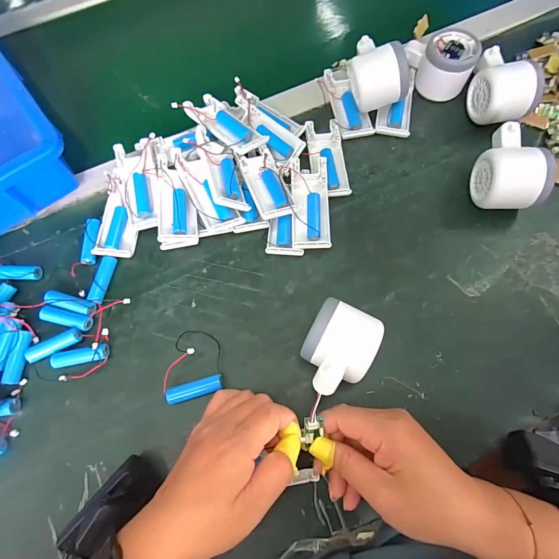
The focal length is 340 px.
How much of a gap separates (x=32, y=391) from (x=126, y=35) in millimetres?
716

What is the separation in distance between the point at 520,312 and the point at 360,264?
0.157 metres

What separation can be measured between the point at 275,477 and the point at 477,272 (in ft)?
0.893

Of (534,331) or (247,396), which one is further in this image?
(534,331)

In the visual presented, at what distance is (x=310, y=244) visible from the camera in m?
0.343

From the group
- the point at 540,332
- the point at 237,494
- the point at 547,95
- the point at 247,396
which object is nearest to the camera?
the point at 237,494

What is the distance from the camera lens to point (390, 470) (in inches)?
9.08

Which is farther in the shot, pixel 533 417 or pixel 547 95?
pixel 547 95

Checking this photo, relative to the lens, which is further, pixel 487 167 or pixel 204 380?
pixel 487 167

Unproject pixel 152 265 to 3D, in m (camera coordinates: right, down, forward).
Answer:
(-0.135, -0.015, 0.357)

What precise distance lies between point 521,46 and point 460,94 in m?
0.128

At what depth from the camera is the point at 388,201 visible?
37.5cm

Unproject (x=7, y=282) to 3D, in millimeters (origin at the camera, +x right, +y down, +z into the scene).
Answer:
(-280, 3, 346)

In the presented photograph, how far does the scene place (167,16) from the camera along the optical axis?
27.84 inches

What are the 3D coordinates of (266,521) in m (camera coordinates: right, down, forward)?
(-0.010, 0.194, 0.269)

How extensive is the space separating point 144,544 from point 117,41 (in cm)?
83.9

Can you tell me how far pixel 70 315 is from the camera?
32.6 cm

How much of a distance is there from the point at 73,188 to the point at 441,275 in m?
0.412

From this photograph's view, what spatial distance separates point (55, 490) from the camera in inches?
11.14

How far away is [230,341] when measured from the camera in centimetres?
32.6

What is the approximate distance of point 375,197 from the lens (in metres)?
0.378

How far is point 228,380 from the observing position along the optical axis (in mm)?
313

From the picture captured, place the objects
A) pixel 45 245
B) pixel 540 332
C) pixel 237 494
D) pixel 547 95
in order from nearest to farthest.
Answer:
pixel 237 494 < pixel 540 332 < pixel 45 245 < pixel 547 95
